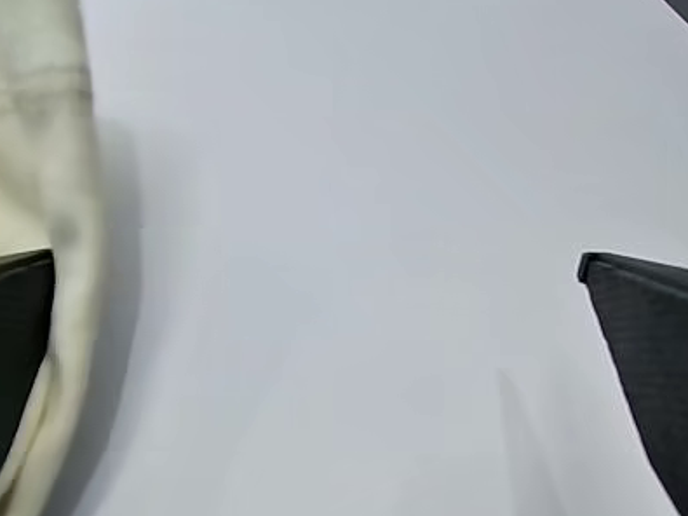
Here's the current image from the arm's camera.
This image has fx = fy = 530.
Need the closer of the spot at pixel (140, 466) and the spot at pixel (378, 302) to the camera.
spot at pixel (140, 466)
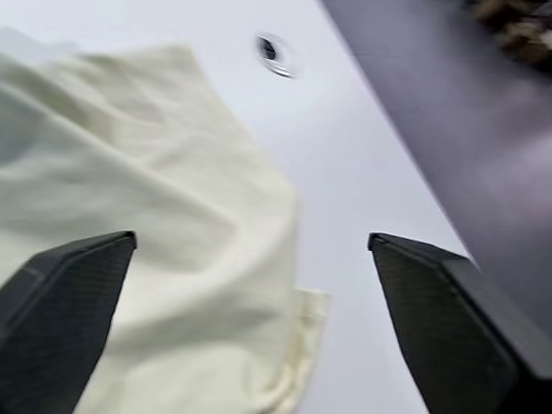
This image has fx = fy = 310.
Need the closer of the spot at pixel (40, 199) and the spot at pixel (340, 114) to the camera.
spot at pixel (40, 199)
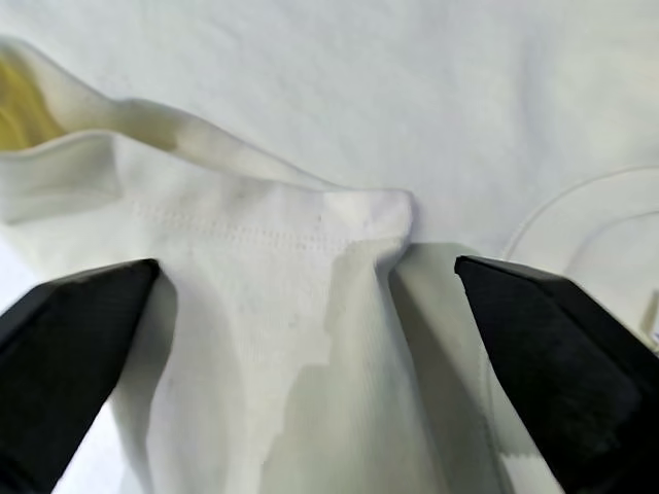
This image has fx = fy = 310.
Need the closer of the spot at pixel (280, 183) and the spot at pixel (251, 124) to the camera.
spot at pixel (280, 183)
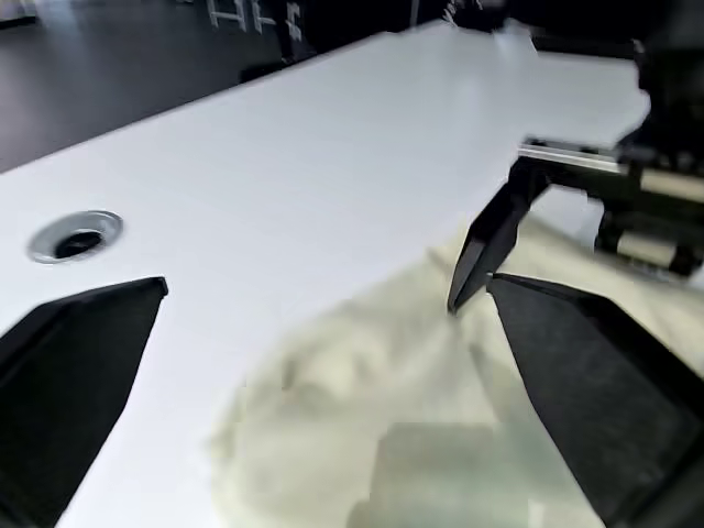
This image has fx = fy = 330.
Need the closer of the spot at pixel (674, 215) and the spot at pixel (579, 458) to the camera.
spot at pixel (579, 458)
